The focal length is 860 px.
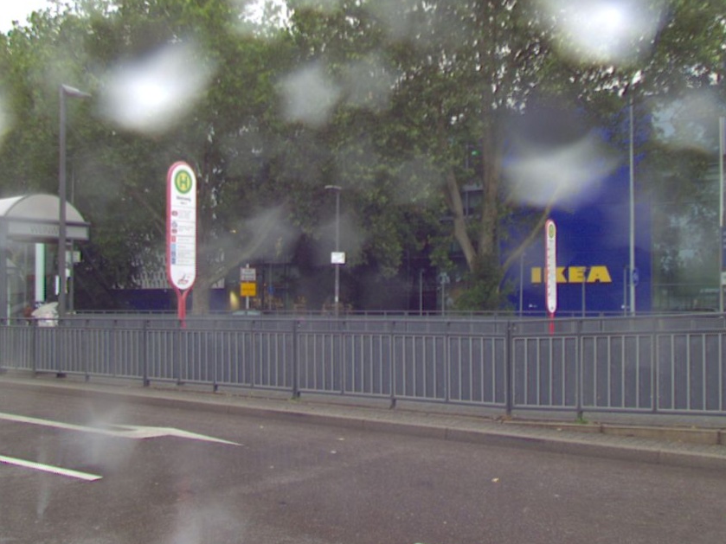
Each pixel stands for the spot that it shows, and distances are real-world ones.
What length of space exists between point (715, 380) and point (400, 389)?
10.6 feet

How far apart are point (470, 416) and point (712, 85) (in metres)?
22.4

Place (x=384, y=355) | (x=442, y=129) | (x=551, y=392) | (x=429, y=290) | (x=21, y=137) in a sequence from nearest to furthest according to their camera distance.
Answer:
(x=551, y=392)
(x=384, y=355)
(x=442, y=129)
(x=21, y=137)
(x=429, y=290)

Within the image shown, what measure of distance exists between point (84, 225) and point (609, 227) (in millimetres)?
48630

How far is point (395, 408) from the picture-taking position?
9470mm

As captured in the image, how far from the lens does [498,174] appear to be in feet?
119

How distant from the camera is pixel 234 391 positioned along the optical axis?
37.3 ft

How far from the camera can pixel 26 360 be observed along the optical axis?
13.8 metres

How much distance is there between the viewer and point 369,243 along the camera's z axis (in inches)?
2171

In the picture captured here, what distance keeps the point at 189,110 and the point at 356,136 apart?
893cm

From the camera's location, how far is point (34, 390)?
12635 millimetres

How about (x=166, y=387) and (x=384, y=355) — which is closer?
(x=384, y=355)

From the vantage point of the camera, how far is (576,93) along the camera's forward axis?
28.0 meters

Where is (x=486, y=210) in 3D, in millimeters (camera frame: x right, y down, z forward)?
(5098, -2497, 36446)

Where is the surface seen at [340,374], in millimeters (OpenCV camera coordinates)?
(-273, 1146, 9934)

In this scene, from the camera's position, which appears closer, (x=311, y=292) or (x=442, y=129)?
(x=442, y=129)

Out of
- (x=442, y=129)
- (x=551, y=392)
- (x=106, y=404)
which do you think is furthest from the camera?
(x=442, y=129)

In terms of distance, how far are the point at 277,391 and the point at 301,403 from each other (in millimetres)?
568

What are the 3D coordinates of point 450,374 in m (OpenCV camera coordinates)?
(0.90, 1.04, 9.13)

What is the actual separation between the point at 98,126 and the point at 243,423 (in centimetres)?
3303

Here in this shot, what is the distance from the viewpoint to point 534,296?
6235 centimetres

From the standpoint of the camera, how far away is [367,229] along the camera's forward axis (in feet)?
149
